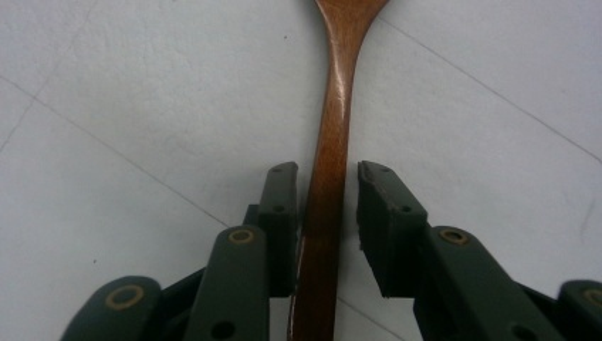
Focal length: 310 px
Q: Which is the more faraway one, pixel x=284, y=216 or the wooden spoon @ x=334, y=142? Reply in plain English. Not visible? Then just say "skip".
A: The wooden spoon @ x=334, y=142 is further.
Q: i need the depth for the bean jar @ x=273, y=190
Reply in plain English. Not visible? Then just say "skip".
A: skip
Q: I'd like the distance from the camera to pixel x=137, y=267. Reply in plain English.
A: The depth is 0.115 m.
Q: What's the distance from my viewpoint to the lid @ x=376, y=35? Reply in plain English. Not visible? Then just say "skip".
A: skip
